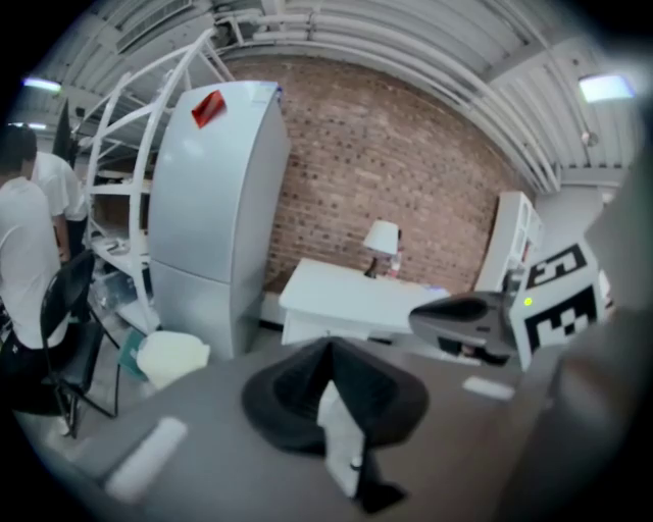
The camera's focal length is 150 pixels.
In terms of distance to the camera, which is greater: the spot at (400,227) or the spot at (257,126)?

the spot at (400,227)

If you stretched a string from the spot at (230,162) straight to the desk near (342,291), how long would it be (centimetres)?

66.2 centimetres

Say which is more distant from the camera: the spot at (336,293) or the spot at (237,349).

the spot at (237,349)

Say whether the desk near (342,291) is located less than 28 centimetres from the camera that shot this. Yes or no?

no

Work out which of the spot at (204,283) and the spot at (223,162) is closer to the camera.

the spot at (223,162)

